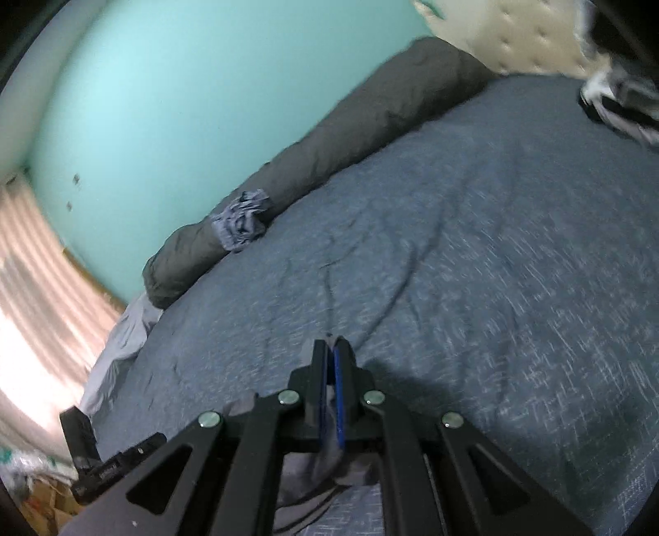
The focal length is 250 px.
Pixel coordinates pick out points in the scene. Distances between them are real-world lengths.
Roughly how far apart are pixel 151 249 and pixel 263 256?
1.152 m

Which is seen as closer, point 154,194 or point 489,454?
point 489,454

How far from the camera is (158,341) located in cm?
83.3

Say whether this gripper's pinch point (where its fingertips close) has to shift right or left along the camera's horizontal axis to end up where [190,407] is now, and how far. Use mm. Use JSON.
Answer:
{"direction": "left", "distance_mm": 236}

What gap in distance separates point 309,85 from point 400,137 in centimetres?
51.5

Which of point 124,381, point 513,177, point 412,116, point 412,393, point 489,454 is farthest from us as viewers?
point 124,381

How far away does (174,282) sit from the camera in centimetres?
102.4

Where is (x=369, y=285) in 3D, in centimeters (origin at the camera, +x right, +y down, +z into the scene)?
(4.9, 0.4, 30.5)

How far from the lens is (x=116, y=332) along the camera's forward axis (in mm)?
1167

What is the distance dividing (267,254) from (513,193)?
0.580m

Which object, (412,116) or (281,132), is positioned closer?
(412,116)

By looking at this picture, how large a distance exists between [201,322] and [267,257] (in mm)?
257

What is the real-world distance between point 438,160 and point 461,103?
42.3cm

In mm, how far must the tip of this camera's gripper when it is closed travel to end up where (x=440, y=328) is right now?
122

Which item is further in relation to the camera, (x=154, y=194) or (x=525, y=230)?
(x=154, y=194)

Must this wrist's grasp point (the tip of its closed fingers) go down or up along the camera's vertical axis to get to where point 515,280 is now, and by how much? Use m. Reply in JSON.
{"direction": "up", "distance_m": 0.039}

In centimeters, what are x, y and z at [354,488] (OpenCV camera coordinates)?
(2.0, 15.5, 14.4)

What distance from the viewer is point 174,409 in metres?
0.375

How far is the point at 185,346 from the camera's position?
57.7cm

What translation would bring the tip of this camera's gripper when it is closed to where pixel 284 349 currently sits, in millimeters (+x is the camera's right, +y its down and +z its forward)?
(-57, 49, 188)

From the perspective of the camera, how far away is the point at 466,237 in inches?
9.89

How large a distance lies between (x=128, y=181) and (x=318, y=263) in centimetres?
142.1

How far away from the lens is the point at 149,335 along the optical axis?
1008 mm

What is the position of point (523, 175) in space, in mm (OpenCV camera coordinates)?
(262, -144, 243)

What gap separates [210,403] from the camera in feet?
1.062

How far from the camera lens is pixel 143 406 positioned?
0.484 metres

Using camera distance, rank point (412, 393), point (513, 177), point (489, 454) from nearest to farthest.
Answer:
point (489, 454) < point (412, 393) < point (513, 177)
